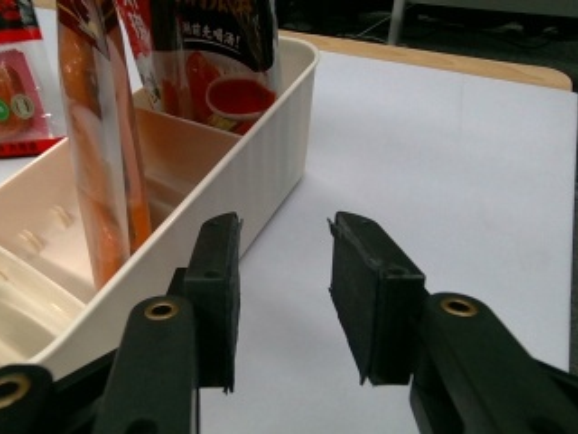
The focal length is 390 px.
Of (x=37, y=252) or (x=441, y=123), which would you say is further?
(x=441, y=123)

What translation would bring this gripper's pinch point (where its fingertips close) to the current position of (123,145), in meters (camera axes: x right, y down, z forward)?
(-0.054, -0.030, 0.013)

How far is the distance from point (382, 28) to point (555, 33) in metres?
0.73

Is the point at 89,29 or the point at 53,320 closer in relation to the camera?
the point at 89,29

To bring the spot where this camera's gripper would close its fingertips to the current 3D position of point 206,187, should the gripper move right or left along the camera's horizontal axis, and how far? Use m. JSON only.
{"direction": "left", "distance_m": 0.033}

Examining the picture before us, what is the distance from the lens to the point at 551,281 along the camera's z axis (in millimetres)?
235

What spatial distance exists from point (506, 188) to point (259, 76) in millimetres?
193

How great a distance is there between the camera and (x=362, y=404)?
0.623ft

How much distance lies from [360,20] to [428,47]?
0.40 meters

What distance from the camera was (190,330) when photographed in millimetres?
62

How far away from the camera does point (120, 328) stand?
136mm

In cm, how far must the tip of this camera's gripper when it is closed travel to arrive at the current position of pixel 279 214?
15.8

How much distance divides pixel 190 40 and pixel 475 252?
0.21 m

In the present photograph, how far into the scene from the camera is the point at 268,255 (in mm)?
247

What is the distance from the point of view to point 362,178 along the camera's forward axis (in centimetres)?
29.5

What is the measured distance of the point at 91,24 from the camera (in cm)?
8.2

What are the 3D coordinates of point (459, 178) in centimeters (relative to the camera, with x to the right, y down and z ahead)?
(12.2, -2.8, 29.3)

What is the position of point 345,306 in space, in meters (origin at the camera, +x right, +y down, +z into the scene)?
(0.013, 0.021, 0.093)

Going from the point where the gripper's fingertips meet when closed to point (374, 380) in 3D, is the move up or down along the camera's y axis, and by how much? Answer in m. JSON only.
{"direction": "down", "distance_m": 0.026}

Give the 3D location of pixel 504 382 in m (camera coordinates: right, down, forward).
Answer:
(0.029, 0.022, 0.055)

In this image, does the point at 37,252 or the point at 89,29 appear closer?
the point at 89,29

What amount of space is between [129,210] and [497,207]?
0.24 m

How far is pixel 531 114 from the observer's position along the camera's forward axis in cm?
34.2

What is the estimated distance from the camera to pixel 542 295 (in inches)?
9.02

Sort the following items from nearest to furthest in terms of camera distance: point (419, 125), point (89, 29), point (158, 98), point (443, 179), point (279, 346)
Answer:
point (89, 29) → point (279, 346) → point (158, 98) → point (443, 179) → point (419, 125)

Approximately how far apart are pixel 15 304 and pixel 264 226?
0.16 meters

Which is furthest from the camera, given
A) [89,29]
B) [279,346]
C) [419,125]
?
[419,125]
